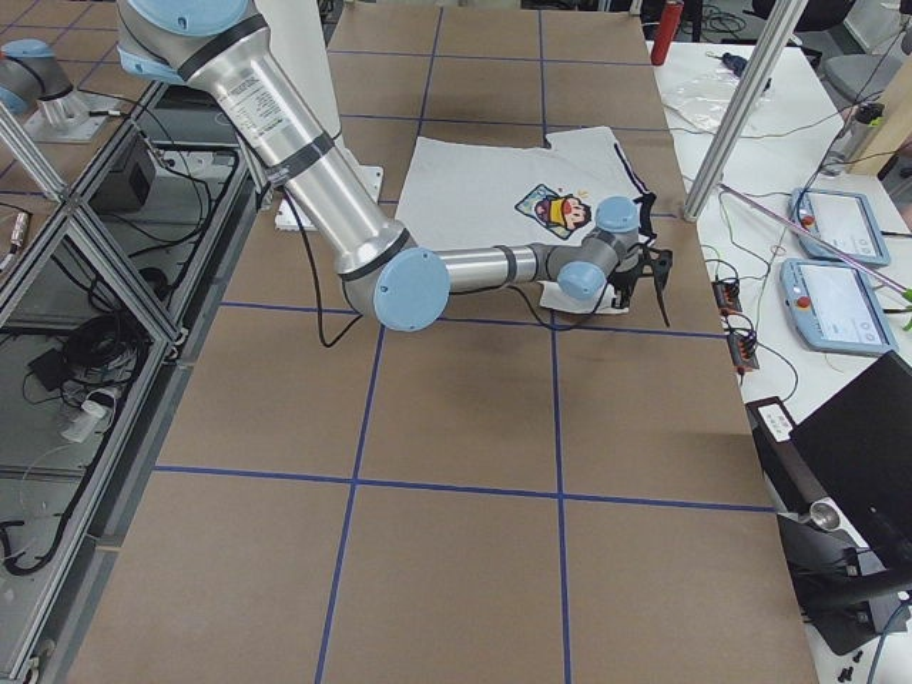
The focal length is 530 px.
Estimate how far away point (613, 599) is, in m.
0.907
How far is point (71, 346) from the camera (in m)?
2.023
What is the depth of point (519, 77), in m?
1.865
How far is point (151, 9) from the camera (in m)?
0.509
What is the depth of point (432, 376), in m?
1.156
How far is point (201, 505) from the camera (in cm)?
99.8
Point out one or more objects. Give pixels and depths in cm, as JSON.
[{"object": "orange grey usb hub", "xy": [727, 295], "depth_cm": 138.0}, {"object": "clear plastic bag", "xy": [704, 99], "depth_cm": 196.9}, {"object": "metal reacher grabber tool", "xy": [784, 220], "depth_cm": 156.0}, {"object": "aluminium frame post", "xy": [747, 101], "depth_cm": 114.1}, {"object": "red cylinder bottle", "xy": [669, 23], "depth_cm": 198.0}]
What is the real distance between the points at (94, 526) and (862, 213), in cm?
266.3
